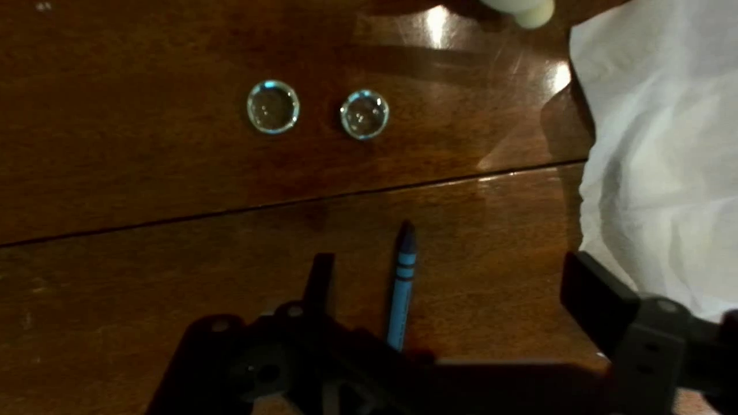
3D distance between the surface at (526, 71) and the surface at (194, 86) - 12.5 cm
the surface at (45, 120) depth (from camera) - 14.5 cm
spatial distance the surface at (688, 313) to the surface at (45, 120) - 20.8 cm
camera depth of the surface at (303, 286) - 18.5 cm
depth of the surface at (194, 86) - 14.9 cm
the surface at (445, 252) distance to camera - 19.1 cm
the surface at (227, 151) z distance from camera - 15.9 cm
